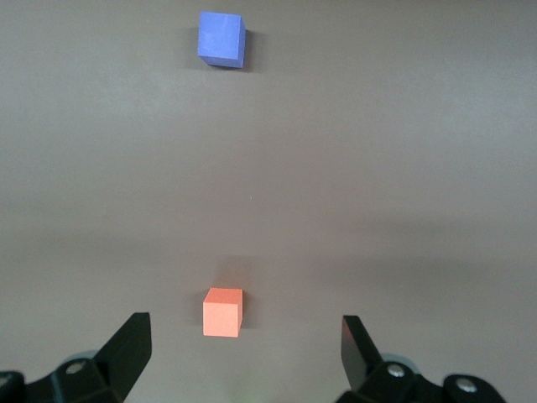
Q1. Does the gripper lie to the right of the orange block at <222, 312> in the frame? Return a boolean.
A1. true

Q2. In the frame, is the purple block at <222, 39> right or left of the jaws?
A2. left

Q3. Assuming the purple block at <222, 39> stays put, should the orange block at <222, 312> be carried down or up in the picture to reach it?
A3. up

